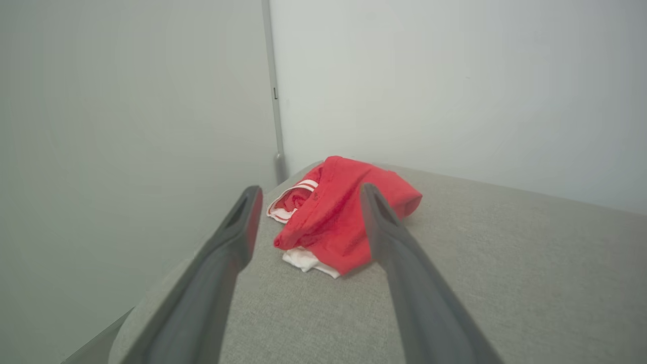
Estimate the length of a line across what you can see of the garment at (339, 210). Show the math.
Real span: about 15.7 cm
Opposite edges: (292, 264), (378, 167)
Span in pixels = sqrt((378 - 292)^2 + (264 - 167)^2) = 130 px
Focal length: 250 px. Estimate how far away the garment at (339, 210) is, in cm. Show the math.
Depth = focal length * real span / span in pixels = 250 * 15.7 / 130 = 30.2 cm
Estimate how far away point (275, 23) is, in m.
0.729
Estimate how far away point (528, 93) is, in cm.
51.8
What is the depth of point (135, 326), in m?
0.260
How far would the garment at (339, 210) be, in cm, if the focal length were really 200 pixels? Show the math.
Depth = focal length * real span / span in pixels = 200 * 15.7 / 130 = 24.2 cm
